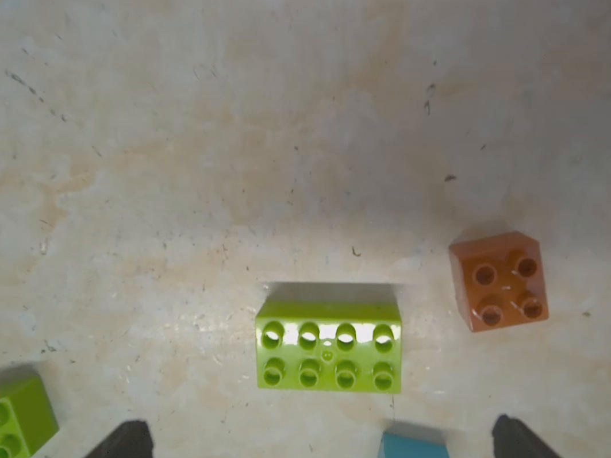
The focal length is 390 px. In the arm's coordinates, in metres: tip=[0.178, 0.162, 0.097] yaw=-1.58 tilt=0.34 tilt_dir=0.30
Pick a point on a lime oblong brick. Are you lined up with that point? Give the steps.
Lime oblong brick: at (328, 346)
Where the gripper would land: (344, 303)
Error right in the picture ≈ -0.007 m
Error up in the picture ≈ -0.016 m
Picture right, in the arm's axes = (cos(yaw), sin(yaw)) = (cos(-1.58), sin(-1.58)) = (-0.009, -1.000)
Picture up, in the arm's axes = (-sin(yaw), cos(yaw)) = (1.000, -0.009)
Move = error right · picture right + error up · picture up = -0.007 · (-0.009, -1.000) + (-0.016) · (1.000, -0.009) = (-0.016, 0.007) m
Target = tip + move = (0.178, 0.162) + (-0.016, 0.007) = (0.162, 0.169) m
Length of the move = √((-0.016)² + 0.007²) = 0.017 m
Lined up (within 0.02 m)? 0.017 < 0.02, so yes
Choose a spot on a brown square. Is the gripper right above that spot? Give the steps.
Brown square: at (497, 265)
Where the gripper would land: (344, 303)
Error right in the picture ≈ 0.062 m
Error up in the picture ≈ 0.021 m
Picture right, in the arm's axes = (cos(yaw), sin(yaw)) = (cos(-1.58), sin(-1.58)) = (-0.009, -1.000)
Picture up, in the arm's axes = (-sin(yaw), cos(yaw)) = (1.000, -0.009)
Move = error right · picture right + error up · picture up = 0.062 · (-0.009, -1.000) + 0.021 · (1.000, -0.009) = (0.020, -0.062) m
Target = tip + move = (0.178, 0.162) + (0.020, -0.062) = (0.198, 0.100) m
Length of the move = √(0.020² + (-0.062)²) = 0.065 m
Lined up (within 0.02 m)? 0.065 ≥ 0.02, so no
